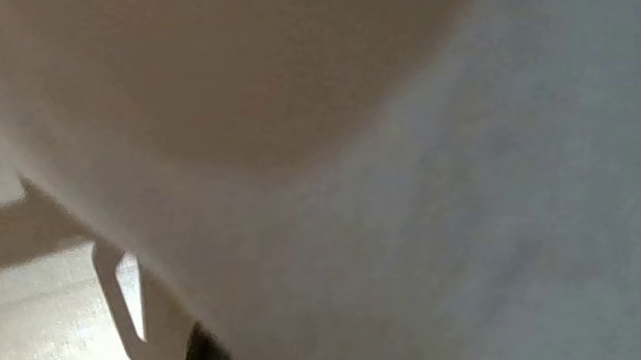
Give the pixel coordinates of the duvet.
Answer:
(526, 218)

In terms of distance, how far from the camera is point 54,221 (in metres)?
0.69

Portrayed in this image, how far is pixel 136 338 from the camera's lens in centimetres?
74.2

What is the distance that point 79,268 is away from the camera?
709 millimetres

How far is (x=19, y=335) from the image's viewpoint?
0.70 metres

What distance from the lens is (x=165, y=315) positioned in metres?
0.75
